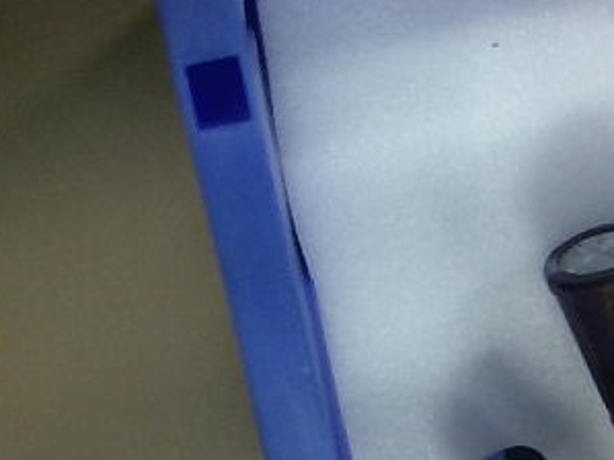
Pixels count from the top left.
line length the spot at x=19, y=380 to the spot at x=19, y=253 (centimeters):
4.3
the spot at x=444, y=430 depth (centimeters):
28.5
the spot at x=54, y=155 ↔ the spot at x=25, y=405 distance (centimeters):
8.3
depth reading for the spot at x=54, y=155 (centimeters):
26.9
